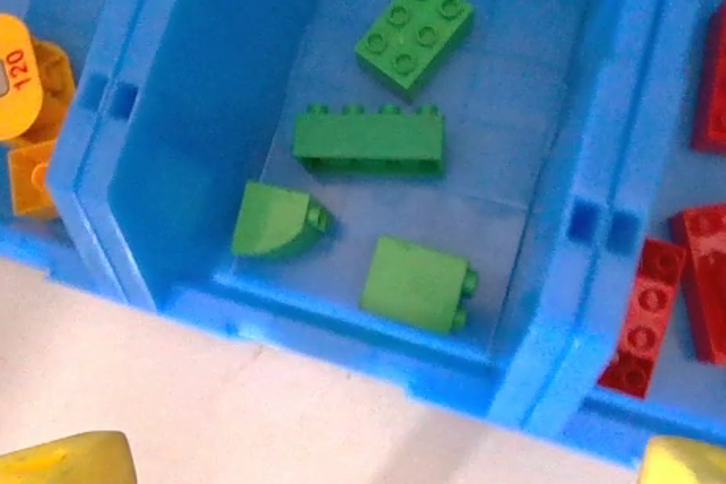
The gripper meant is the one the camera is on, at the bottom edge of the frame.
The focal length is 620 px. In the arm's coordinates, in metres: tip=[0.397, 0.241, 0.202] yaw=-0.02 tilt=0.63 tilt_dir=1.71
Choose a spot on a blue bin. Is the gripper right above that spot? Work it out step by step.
Blue bin: pixel (218, 101)
Going straight down, the gripper lands at: (427, 392)
Error right in the image ~ -0.080 m
Error up in the image ~ 0.109 m
Image right, in the arm's axes = (cos(yaw), sin(yaw)) = (cos(-0.02), sin(-0.02)) = (1.000, -0.020)
Image up, in the arm's axes = (-sin(yaw), cos(yaw)) = (0.020, 1.000)
Move = error right * image right + error up * image up = -0.080 * (1.000, -0.020) + 0.109 * (0.020, 1.000) = (-0.078, 0.111) m
Target = tip + move = (0.397, 0.241) + (-0.078, 0.111) = (0.319, 0.352) m
Distance to move = sqrt((-0.078)**2 + 0.111**2) = 0.136 m
Lined up (within 0.02 m)? 0.136 >= 0.02, so no
